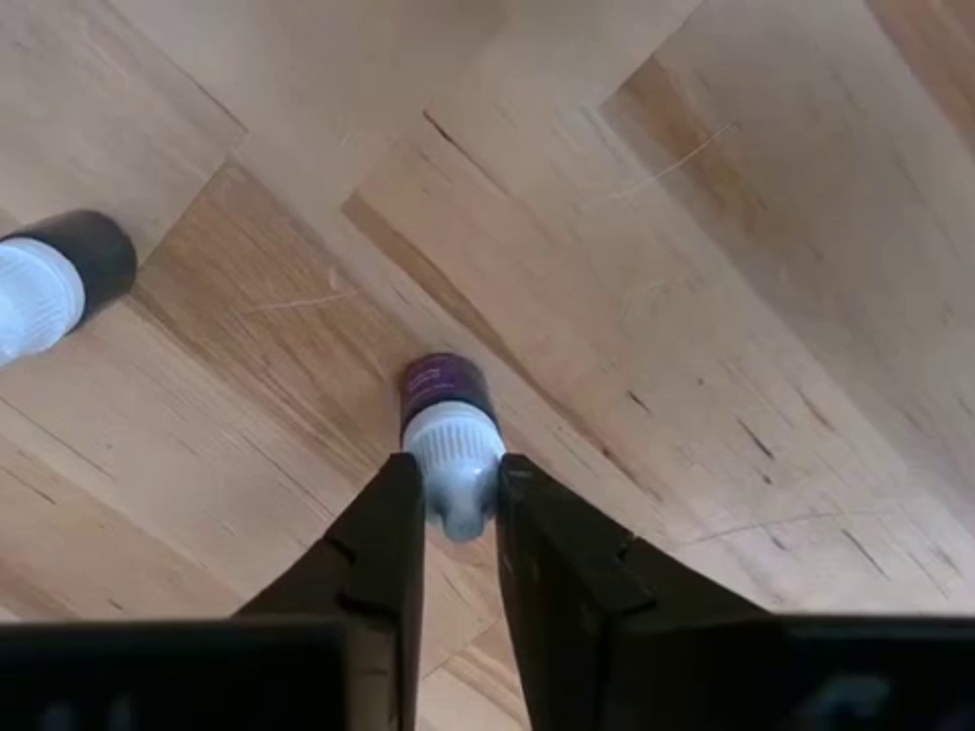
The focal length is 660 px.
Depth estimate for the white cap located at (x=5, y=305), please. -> 3.6 in
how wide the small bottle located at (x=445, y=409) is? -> 0.6 in
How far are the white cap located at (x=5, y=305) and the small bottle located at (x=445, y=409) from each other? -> 2.7 in
